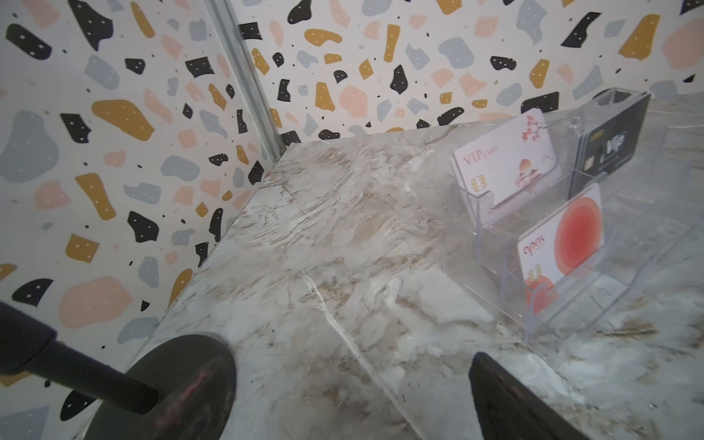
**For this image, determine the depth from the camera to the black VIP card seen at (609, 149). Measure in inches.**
7.5

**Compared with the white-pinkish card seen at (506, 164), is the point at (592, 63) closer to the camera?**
No.

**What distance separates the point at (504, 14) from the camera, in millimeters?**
369

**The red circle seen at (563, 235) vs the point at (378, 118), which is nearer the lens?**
red circle seen at (563, 235)

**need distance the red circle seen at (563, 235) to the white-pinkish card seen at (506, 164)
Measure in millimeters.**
58

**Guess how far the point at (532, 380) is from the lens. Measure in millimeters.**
170

